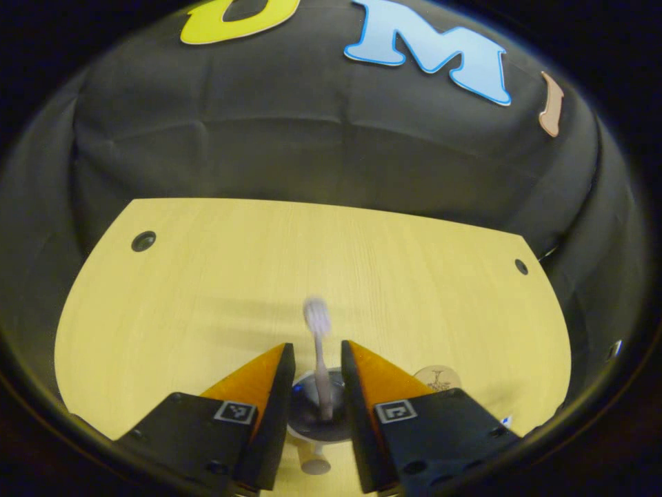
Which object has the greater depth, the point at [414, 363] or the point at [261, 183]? Comparing the point at [261, 183] and the point at [414, 363], the more distant object is the point at [261, 183].
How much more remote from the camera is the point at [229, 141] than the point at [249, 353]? From the viewpoint, the point at [229, 141] is farther than the point at [249, 353] by approximately 18.4 cm.
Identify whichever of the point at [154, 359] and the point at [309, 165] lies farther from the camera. Checking the point at [154, 359] against the point at [309, 165], the farther from the camera turns out to be the point at [309, 165].
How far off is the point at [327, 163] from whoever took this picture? The point at [327, 163] is at a depth of 44.1 cm.
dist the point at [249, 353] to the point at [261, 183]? A straight line from the point at [249, 353] to the point at [261, 183] would be 40.3 cm long.
